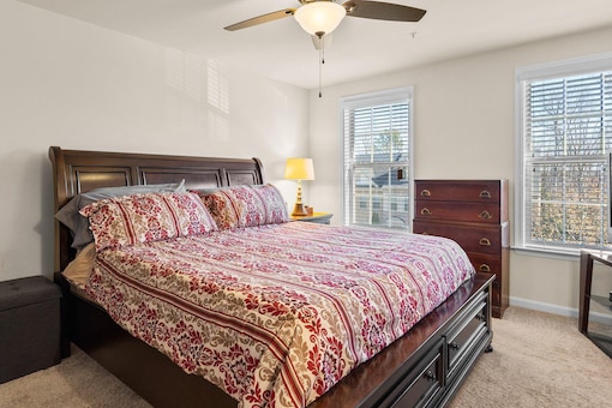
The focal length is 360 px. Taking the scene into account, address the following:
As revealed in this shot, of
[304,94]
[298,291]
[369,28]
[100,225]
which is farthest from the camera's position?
[304,94]

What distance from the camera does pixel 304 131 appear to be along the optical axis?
510cm

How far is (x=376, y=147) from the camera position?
15.2ft

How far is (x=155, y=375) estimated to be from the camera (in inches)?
69.2

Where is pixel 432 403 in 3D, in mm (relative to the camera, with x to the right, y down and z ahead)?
(591, 943, 1807)

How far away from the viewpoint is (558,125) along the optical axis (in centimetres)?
349

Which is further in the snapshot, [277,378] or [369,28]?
[369,28]

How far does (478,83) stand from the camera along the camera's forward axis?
3.80 m

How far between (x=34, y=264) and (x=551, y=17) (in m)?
4.41

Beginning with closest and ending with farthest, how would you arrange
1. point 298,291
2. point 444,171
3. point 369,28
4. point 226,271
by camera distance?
point 298,291, point 226,271, point 369,28, point 444,171

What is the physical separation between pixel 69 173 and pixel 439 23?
3.15m

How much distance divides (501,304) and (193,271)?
2.87m

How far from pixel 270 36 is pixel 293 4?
1.98ft

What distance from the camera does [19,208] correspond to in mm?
2477

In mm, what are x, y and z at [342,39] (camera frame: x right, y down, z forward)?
(323, -1505, 3268)

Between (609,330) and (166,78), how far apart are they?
4.37m

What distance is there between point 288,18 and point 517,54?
228 cm

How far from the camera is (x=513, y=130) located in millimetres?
3629

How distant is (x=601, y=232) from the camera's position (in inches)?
132

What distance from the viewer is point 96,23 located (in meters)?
2.79

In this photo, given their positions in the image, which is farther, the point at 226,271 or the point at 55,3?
the point at 55,3

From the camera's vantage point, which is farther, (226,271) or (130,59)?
(130,59)

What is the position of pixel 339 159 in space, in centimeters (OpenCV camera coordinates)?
(43, -62, 494)
